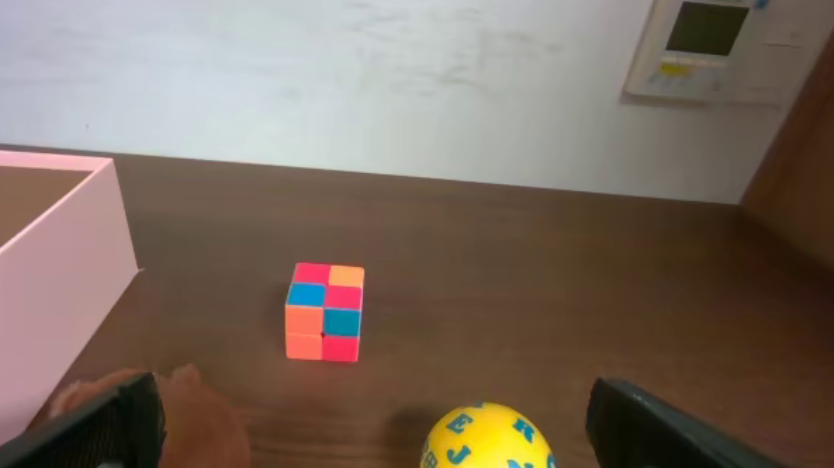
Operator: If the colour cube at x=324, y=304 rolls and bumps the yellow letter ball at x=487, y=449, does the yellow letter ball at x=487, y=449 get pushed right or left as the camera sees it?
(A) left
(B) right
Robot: B
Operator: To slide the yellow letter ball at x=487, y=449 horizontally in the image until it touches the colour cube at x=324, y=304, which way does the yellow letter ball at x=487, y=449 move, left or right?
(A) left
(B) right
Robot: A
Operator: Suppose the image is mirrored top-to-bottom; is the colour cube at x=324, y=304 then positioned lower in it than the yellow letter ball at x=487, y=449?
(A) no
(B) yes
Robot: B
